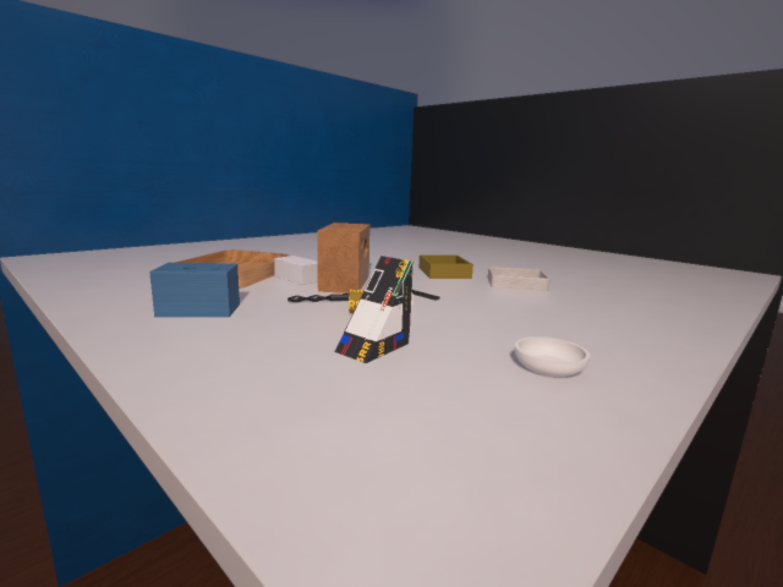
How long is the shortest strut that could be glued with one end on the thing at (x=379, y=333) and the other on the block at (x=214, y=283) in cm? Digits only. 18.2
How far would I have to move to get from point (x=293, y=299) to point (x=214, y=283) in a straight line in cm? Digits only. 11.8
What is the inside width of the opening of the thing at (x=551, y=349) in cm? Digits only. 6.6
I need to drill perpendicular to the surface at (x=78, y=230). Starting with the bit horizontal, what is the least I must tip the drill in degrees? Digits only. 0
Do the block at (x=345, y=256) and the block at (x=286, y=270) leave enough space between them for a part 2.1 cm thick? no
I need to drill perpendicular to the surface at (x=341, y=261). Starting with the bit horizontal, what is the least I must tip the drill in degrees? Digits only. 0
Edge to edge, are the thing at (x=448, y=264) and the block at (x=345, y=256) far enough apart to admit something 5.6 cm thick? yes
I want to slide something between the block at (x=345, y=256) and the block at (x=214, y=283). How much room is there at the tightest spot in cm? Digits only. 13.0
